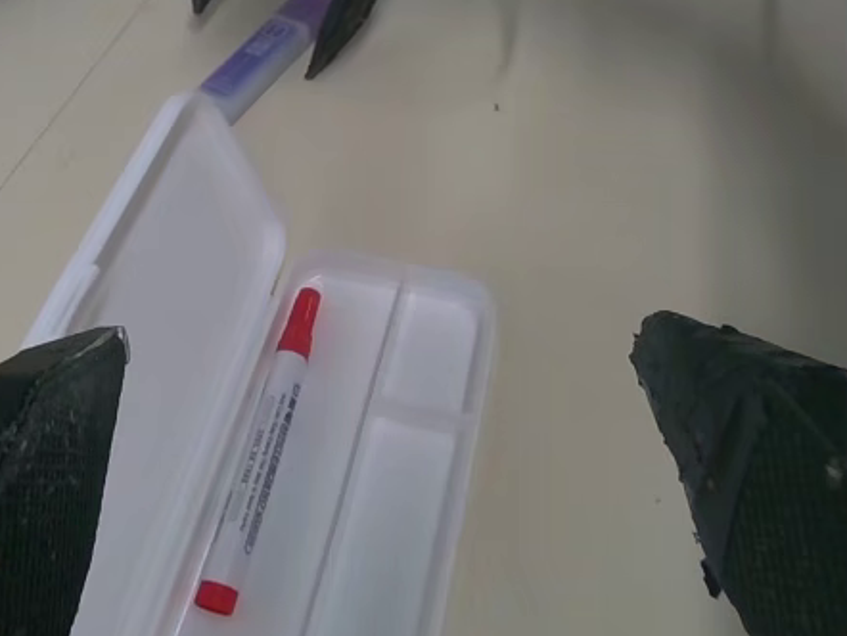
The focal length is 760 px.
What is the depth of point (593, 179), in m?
0.342
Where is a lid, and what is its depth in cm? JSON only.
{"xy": [177, 261], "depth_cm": 25.2}
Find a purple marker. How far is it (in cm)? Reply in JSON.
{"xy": [257, 64], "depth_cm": 38.8}
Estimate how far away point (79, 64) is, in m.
0.408
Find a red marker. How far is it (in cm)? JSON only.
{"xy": [240, 523], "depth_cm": 25.2}
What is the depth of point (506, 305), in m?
0.305
